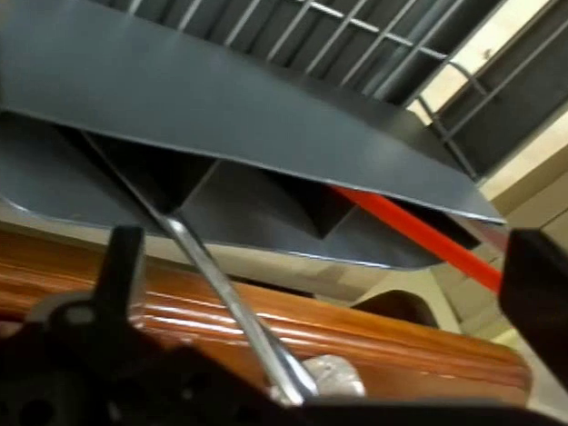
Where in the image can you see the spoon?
(214, 278)

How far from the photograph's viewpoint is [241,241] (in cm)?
33.5

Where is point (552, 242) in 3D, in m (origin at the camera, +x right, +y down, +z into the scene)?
(0.057, 0.006, 0.154)

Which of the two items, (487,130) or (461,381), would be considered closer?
(487,130)

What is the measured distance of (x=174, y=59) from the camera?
31.9 cm

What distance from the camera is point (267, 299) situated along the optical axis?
45.2 centimetres

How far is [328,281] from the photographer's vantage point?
74.5 cm

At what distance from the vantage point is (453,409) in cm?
10.1

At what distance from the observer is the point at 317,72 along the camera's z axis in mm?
414

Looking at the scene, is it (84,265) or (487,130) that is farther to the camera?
(487,130)

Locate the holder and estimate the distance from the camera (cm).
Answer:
[171,90], 29.5 cm

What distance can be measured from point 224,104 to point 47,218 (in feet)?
0.327

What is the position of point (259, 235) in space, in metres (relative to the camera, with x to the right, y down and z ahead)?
(-0.013, 0.012, 0.347)

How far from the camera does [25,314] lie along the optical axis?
1.060 feet

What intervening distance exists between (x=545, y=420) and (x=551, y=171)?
1081mm

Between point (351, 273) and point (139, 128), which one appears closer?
point (139, 128)

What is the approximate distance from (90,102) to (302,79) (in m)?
0.173

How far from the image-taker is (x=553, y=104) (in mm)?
405

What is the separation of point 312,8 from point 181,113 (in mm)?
133
